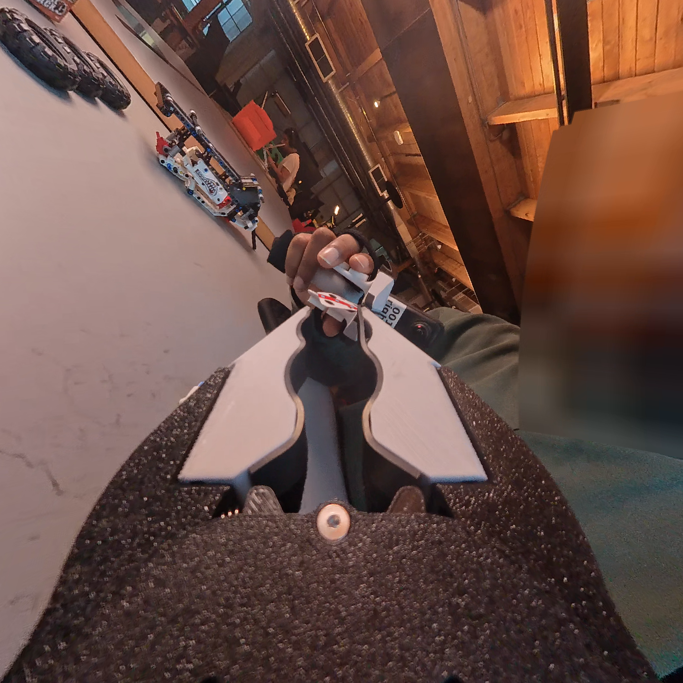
The vector from the surface at x=248, y=155 to the surface at x=498, y=236 has a length of 4.15 m.
The vector from the surface at x=225, y=6 to the surface at x=520, y=463 has a length of 6.36 m.
The vector from the surface at x=287, y=203 to the surface at x=591, y=1 has a length of 2.97 m.
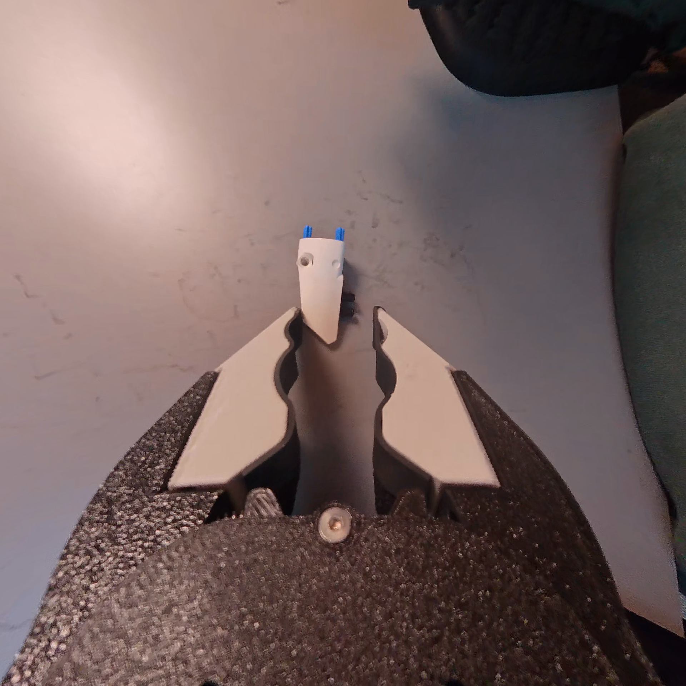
The vector from the surface at x=314, y=76 to the surface at x=500, y=414 has a length of 0.23 m.
The vector from the surface at x=64, y=363 to the surface at x=59, y=209 has a length of 0.08 m.
The vector from the surface at x=510, y=33 to the surface at x=651, y=635 has a length of 0.37 m.
